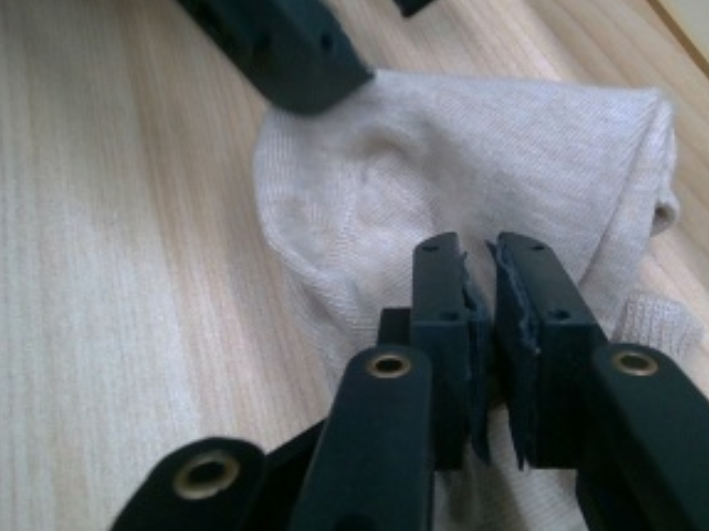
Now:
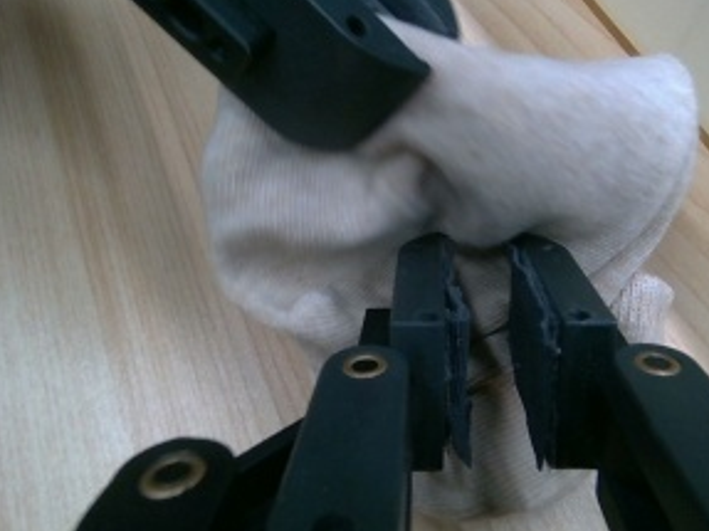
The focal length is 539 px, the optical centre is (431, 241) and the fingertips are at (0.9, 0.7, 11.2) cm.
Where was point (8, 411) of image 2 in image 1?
[87, 371]
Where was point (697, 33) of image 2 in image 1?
out of view
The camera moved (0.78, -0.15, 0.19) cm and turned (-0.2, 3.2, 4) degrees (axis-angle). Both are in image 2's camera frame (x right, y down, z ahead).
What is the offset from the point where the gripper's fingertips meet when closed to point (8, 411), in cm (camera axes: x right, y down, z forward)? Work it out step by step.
Match in image 1: (87, 371)
Lens distortion: small
Without the rotation = (87, 371) rotated by (0.2, -3.2, -4) degrees = (54, 400)
Disparity in x = 54 − 8 = 46 px
Pixels from centre = 54 − 431 = -377 px
Depth = (focal length × move right − pixels from centre × move ahead) / disparity = (539 × 0.78 − (-377) × 0.19) / 46 = (420.42 − (-71.63)) / 46 = 492.05 / 46 = 10.7 cm
Right of the camera = (x − centre x) × depth / focal length = (8 − 431) × 10.7 / 539 = -8.4 cm
Down from the camera = (y − centre y) × depth / focal length = (411 − 241) × 10.7 / 539 = 3.4 cm
From the fingertips = (right, down, depth) − fingertips = (-8.4, 3.4, 10.7) − (0.9, 0.7, 11.2) = (-9.3, 2.7, -0.5) cm
Between the fingers? no
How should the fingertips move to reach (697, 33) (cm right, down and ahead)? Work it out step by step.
Match in image 1: out of view, so can't triangulate
Depth ≈ 13.9 cm
Right of the camera = (x − centre x) × depth / focal length = (697 − 431) × 13.9 / 539 = 6.9 cm
Down from the camera = (y − centre y) × depth / focal length = (33 − 241) × 13.9 / 539 = -5.4 cm
From the fingertips = (right, down, depth) − fingertips = (6.9, -5.4, 13.9) − (0.9, 0.7, 11.2) = (6.0, -6.1, 2.7) cm
Between the fingers? no
